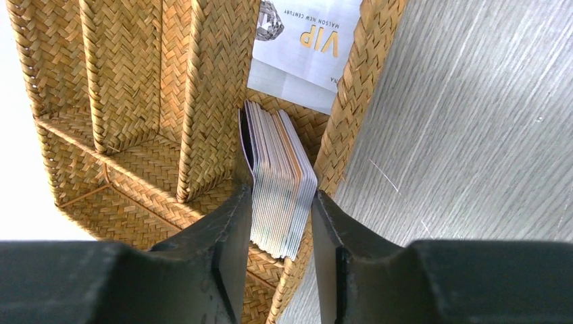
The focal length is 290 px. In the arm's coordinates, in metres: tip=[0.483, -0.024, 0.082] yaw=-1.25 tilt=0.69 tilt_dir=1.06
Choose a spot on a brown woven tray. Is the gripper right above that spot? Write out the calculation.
Brown woven tray: pixel (136, 63)
Where the gripper would land: (282, 196)
Gap right in the picture ≈ -0.145 m
Gap up in the picture ≈ 0.058 m
Picture right, in the arm's axes = (cos(yaw), sin(yaw)) = (cos(-1.25), sin(-1.25)) = (0.315, -0.949)
Picture up, in the arm's axes = (-sin(yaw), cos(yaw)) = (0.949, 0.315)
Move = gap right · picture right + gap up · picture up = -0.145 · (0.315, -0.949) + 0.058 · (0.949, 0.315) = (0.009, 0.156) m
Goal = tip + move = (0.483, -0.024) + (0.009, 0.156) = (0.492, 0.132) m
Distance to move = √(0.009² + 0.156²) = 0.156 m
Lined up (within 0.02 m)? 0.156 ≥ 0.02, so no
